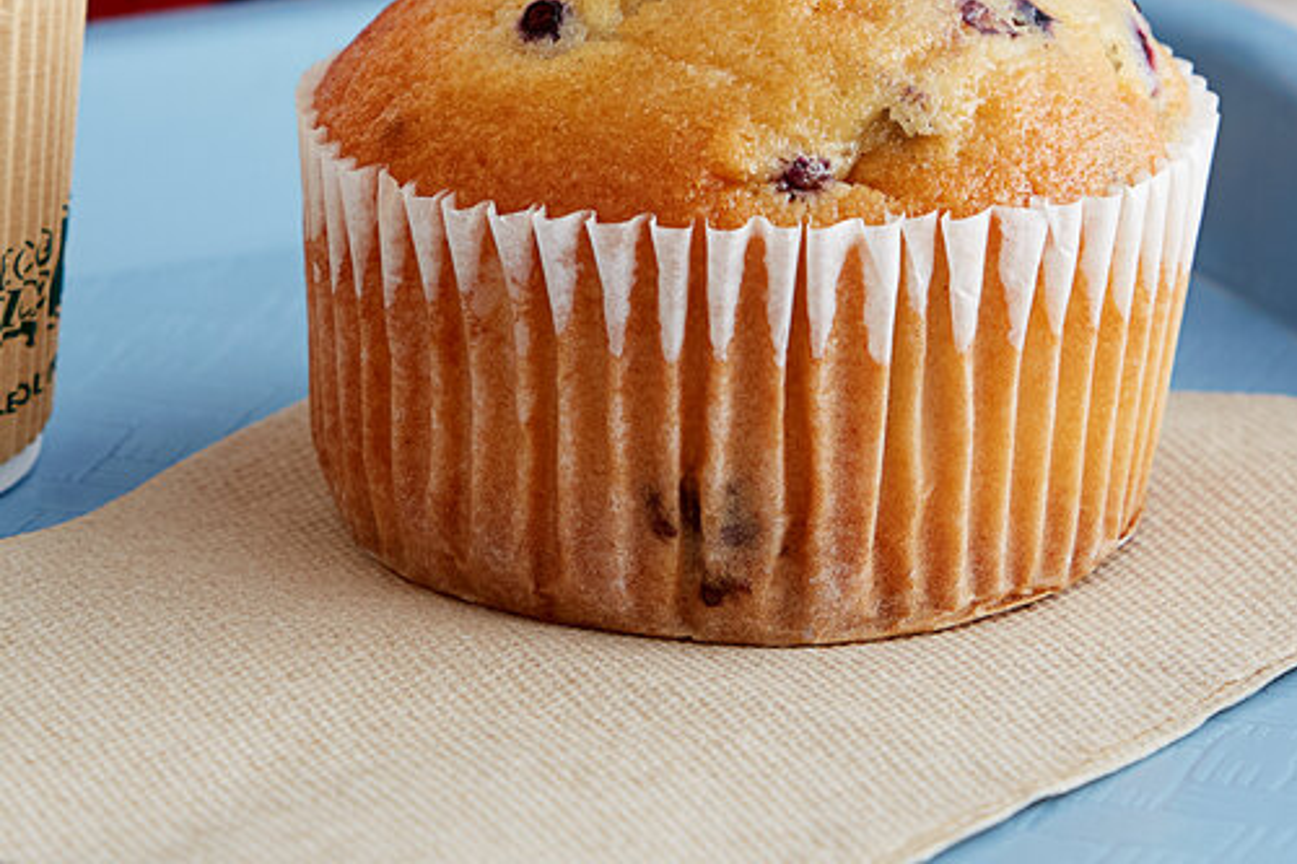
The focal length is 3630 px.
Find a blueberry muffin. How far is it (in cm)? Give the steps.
Location: (753, 250)
Opposite edges: (317, 328), (1204, 172)
Size in pixels = sqrt((1204 - 317)**2 + (328 - 172)**2) = 901 px
Real size ~ 7.9 cm
Depth = focal length * real size / size in pixels = 3630 * 7.9 / 901 = 31.8 cm
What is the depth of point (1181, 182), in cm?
32.6
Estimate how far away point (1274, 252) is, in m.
0.404
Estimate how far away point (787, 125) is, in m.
0.312
